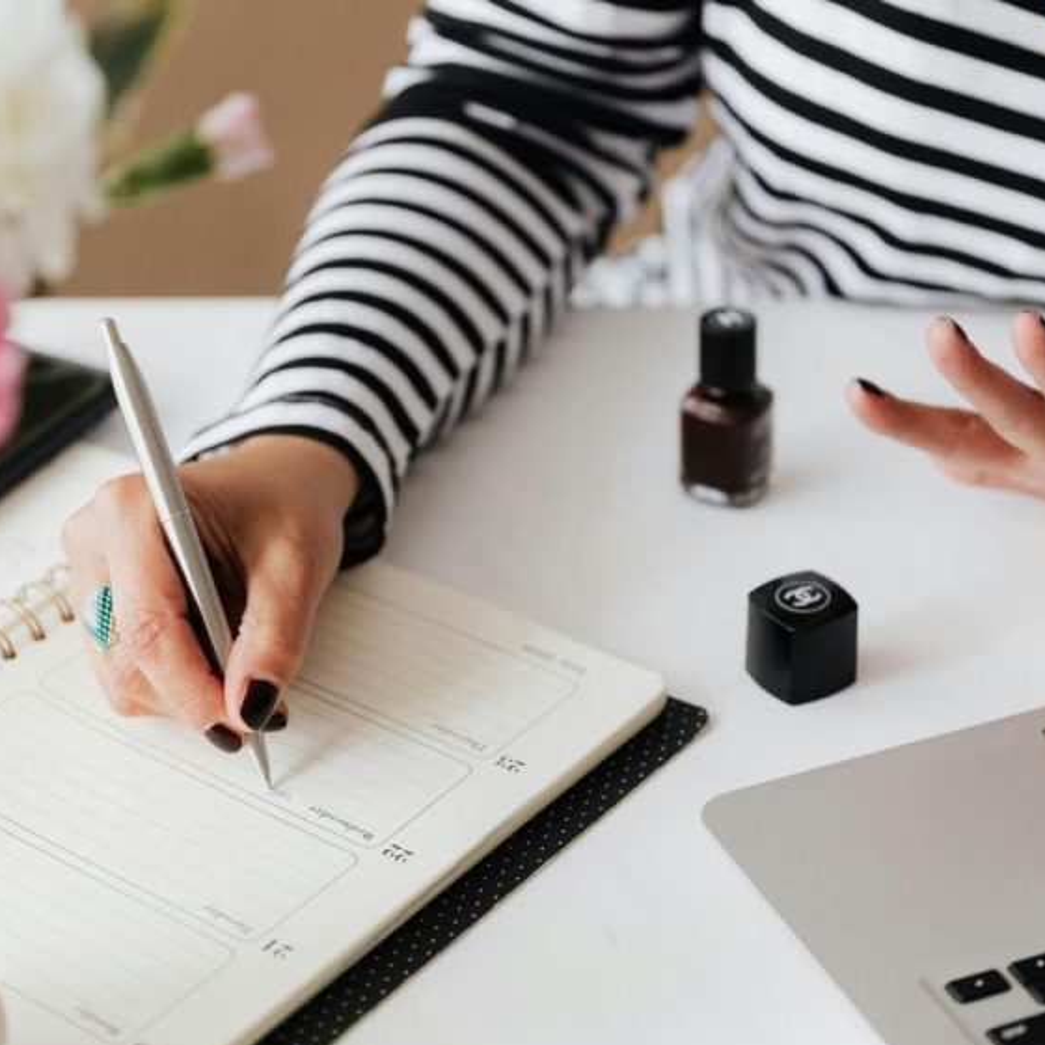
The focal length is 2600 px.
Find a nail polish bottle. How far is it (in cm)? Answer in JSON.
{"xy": [727, 414], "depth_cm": 81.1}
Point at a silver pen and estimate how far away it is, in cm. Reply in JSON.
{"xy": [176, 515], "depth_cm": 71.4}
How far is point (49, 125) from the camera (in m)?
0.496
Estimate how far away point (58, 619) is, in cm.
79.1
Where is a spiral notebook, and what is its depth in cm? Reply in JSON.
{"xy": [192, 826], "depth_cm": 70.7}
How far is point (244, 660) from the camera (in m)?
0.721
